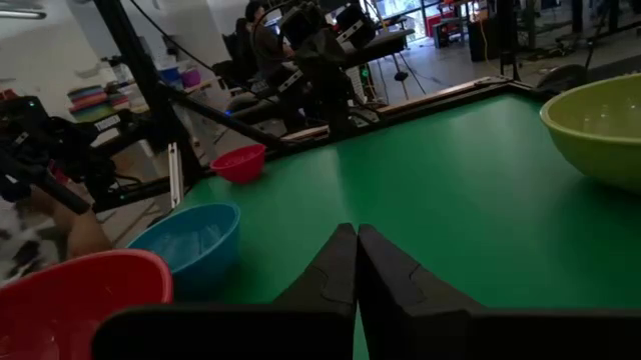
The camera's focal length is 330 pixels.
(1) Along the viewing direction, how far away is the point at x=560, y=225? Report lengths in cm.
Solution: 30.4 cm
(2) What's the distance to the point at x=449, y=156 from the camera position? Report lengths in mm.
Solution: 499 mm
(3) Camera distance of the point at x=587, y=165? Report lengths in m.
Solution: 0.293 m
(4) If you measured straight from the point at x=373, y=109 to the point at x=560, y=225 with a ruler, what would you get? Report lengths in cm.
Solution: 49.7 cm
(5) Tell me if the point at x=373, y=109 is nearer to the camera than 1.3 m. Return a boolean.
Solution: true
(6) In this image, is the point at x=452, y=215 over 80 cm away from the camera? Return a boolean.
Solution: false
